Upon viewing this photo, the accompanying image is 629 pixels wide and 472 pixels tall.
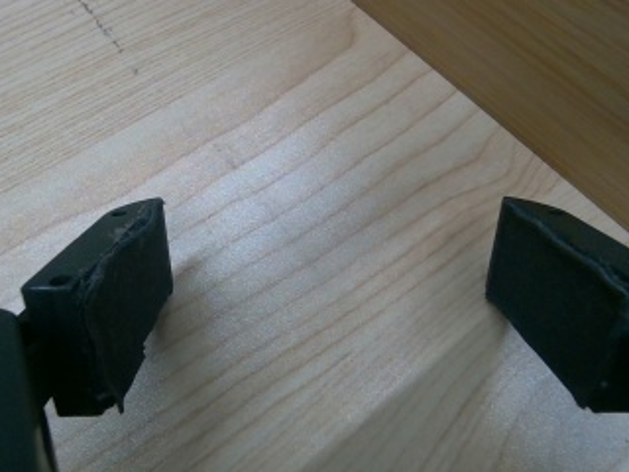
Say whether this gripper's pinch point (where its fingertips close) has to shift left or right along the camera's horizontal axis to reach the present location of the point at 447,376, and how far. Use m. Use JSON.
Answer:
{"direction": "right", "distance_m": 0.023}

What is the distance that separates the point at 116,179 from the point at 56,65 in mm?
49

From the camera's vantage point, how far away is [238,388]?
0.091 m

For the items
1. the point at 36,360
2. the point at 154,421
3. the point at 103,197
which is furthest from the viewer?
the point at 103,197

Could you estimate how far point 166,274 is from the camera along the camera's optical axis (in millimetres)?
90

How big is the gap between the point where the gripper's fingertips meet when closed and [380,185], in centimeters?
1.9

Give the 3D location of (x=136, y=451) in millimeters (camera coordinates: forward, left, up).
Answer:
(85, 36, -44)

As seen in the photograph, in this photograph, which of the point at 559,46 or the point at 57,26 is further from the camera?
the point at 57,26

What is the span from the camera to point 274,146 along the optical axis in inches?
4.62

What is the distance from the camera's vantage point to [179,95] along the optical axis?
0.124m

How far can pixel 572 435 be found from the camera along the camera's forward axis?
0.090 metres

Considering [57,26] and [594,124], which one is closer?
[594,124]

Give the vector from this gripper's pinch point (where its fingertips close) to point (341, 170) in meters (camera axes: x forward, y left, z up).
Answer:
(0.003, -0.001, 0.020)

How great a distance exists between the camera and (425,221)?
10.9cm

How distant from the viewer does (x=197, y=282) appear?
0.101 m

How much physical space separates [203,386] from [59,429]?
0.099ft

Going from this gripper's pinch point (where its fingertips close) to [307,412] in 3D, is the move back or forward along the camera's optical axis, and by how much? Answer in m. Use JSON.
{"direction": "back", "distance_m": 0.022}

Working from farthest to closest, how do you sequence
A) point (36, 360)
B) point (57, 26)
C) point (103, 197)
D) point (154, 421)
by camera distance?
point (57, 26) → point (103, 197) → point (154, 421) → point (36, 360)

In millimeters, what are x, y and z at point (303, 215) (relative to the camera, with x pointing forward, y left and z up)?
(109, 3, 5)

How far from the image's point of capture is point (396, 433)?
0.089m

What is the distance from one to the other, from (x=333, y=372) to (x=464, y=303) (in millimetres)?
35

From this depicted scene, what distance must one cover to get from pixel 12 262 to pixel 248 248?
0.057 metres

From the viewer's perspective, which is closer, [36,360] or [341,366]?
[36,360]

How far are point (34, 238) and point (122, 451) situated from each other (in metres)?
0.056

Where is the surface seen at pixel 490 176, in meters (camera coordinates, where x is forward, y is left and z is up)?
(0.116, -0.047, 0.016)

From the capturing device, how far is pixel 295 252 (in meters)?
0.105
